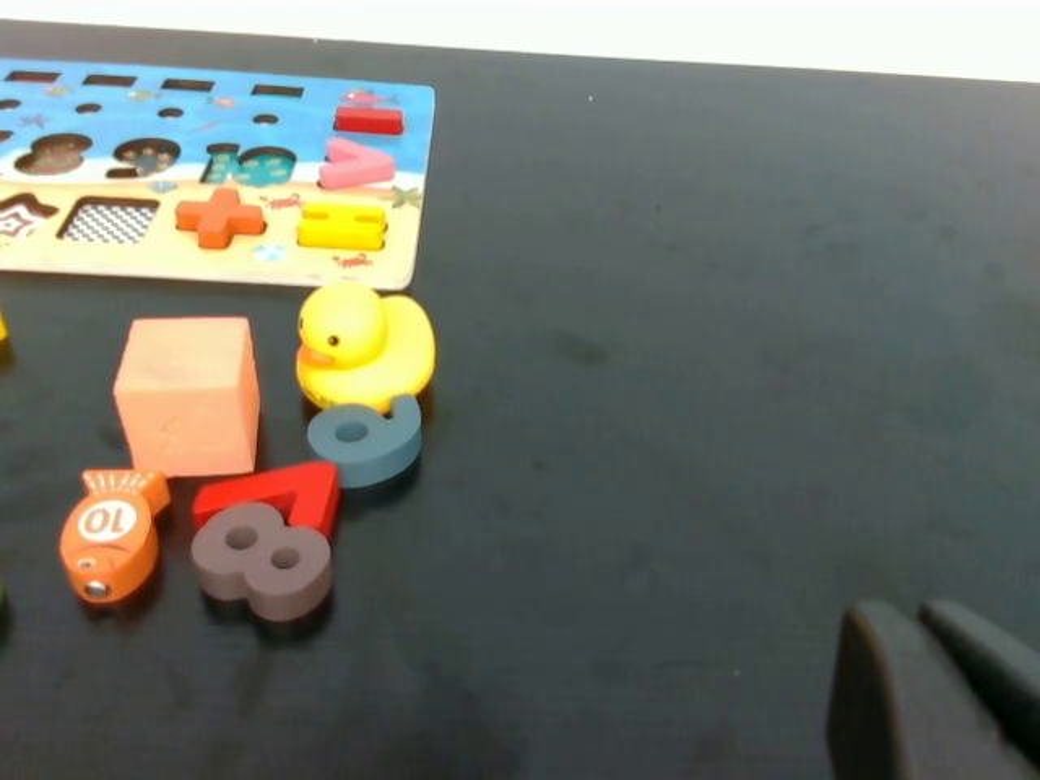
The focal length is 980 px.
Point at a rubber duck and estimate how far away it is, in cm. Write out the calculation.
Position in the image: (366, 345)
Edges: (299, 342), (434, 352)
Size in pixels = √((434 − 299)² + (352 − 342)²) = 135 px
Physical size ≈ 4.6 cm
Depth = focal length × physical size / size in pixels = 980 × 4.6 / 135 = 33.4 cm
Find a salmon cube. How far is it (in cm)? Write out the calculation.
Position in the image: (189, 395)
Edges: (184, 317), (187, 476)
Size in pixels = √((187 − 184)² + (476 − 317)²) = 159 px
Physical size ≈ 5.1 cm
Depth = focal length × physical size / size in pixels = 980 × 5.1 / 159 = 31.4 cm
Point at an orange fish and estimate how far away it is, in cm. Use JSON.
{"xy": [112, 533], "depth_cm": 27.4}
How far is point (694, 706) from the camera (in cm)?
25.6
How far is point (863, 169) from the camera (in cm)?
50.7
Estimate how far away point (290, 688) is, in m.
0.25
